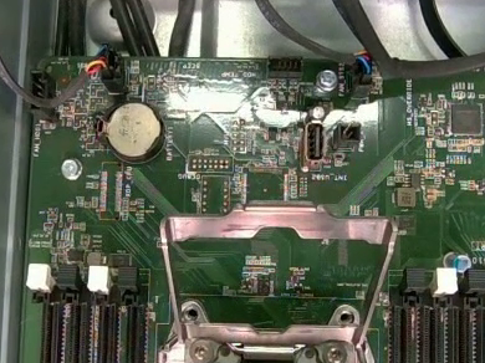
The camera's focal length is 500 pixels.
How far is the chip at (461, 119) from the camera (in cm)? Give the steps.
Real span ≈ 1.1 cm
Edges: (450, 119), (481, 119)
Apparent span = 481 - 450 = 31 px
Distance from the camera = focal length · real span / apparent span = 500 · 1.1 / 31 = 17.7 cm
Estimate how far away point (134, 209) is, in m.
0.182
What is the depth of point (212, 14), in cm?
20.3
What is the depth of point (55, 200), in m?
0.183
